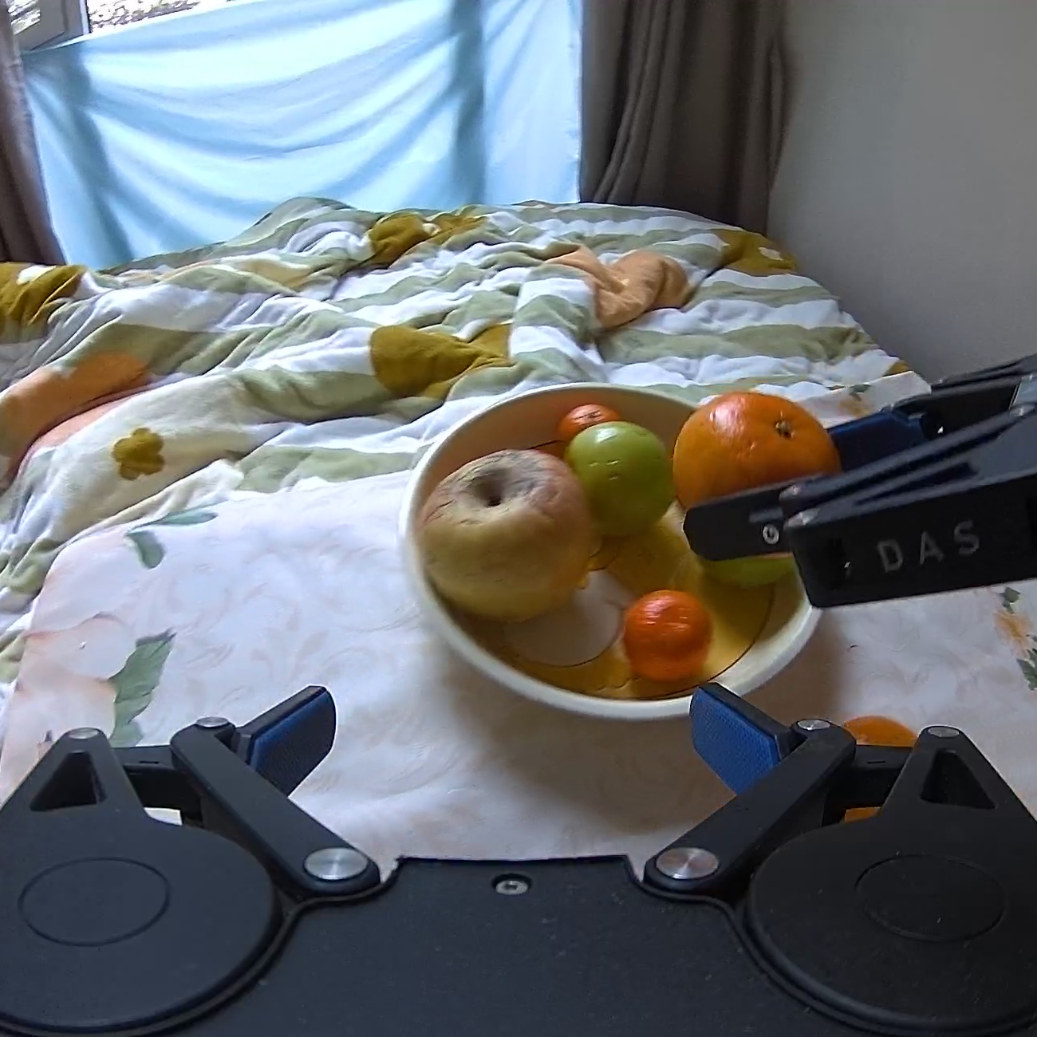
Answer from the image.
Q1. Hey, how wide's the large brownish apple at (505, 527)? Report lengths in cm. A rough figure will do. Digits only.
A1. 7

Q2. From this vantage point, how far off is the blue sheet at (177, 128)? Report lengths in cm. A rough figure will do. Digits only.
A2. 91

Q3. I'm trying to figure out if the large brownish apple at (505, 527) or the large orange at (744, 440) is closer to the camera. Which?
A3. large orange

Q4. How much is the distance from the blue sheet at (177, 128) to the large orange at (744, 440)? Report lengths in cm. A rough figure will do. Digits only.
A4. 145

